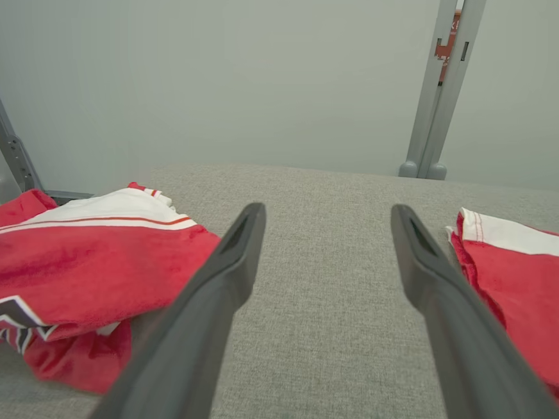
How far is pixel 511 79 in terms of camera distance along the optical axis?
1.815ft

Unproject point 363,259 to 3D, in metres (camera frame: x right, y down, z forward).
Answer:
(0.069, 0.041, 0.250)

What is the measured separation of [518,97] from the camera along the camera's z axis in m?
0.57

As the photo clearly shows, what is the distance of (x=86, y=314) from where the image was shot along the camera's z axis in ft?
0.52

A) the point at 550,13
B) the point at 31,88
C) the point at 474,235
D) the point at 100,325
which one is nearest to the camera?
the point at 100,325

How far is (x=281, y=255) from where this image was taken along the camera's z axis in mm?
260

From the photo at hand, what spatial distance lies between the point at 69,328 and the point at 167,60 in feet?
2.07

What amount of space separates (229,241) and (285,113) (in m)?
0.62

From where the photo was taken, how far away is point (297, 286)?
0.762 feet

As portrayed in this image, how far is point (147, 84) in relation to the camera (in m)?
0.69

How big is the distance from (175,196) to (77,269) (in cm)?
18.3

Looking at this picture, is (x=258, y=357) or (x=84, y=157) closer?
(x=258, y=357)

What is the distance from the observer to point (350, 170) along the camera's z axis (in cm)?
72.7

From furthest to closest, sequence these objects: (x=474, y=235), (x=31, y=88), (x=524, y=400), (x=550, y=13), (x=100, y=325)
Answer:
(x=31, y=88) → (x=550, y=13) → (x=474, y=235) → (x=100, y=325) → (x=524, y=400)

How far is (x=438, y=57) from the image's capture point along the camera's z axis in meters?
0.56

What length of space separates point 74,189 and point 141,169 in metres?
0.23

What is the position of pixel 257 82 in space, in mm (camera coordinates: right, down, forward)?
(-44, -264, 650)

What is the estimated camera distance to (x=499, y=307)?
18.3 centimetres

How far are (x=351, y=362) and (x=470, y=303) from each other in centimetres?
14.1

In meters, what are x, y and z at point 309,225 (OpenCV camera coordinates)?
(0.029, 0.015, 0.291)

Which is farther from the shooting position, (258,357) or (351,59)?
(351,59)

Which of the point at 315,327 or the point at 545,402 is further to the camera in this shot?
the point at 315,327

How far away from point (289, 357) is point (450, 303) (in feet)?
0.48
